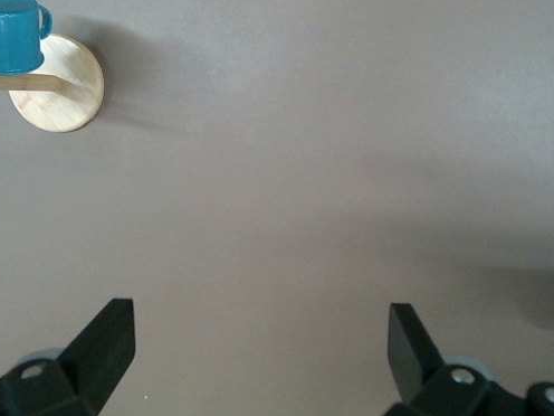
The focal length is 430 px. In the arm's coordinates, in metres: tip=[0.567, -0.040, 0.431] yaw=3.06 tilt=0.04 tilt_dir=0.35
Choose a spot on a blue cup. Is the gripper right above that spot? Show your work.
Blue cup: pixel (1, 16)
Where the gripper would land: (294, 175)
Error right in the image: about -0.284 m
Error up in the image: about 0.184 m
Image right, in the arm's axes = (cos(yaw), sin(yaw)) = (cos(3.06), sin(3.06)) = (-0.997, 0.082)
Image up, in the arm's axes = (-sin(yaw), cos(yaw)) = (-0.082, -0.997)
Move = error right * image right + error up * image up = -0.284 * (-0.997, 0.082) + 0.184 * (-0.082, -0.997) = (0.268, -0.207) m
Target = tip + move = (0.567, -0.040) + (0.268, -0.207) = (0.835, -0.247) m
Distance to move = sqrt(0.268^2 + (-0.207)^2) = 0.339 m
Lined up (within 0.02 m)? 0.339 >= 0.02, so no
